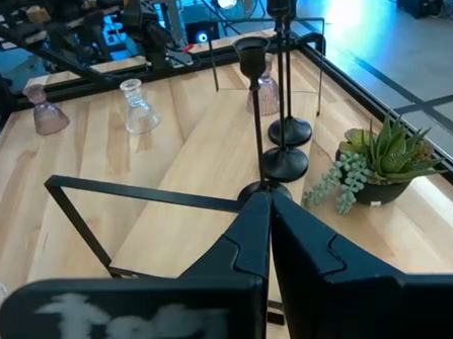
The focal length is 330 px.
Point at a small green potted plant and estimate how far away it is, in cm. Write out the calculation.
Location: (383, 158)
Endpoints: (311, 188), (430, 143)
Size in pixels = √((430 − 311)² + (188 − 143)²) = 127 px
True size ≈ 16.0 cm
Distance from the camera = focal length × true size / size in pixels = 330 × 16.0 / 127 = 41.6 cm
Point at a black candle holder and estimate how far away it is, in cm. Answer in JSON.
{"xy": [250, 47], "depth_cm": 35.4}
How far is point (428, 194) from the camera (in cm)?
45.6
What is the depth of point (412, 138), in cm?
38.1
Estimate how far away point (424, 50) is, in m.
2.67
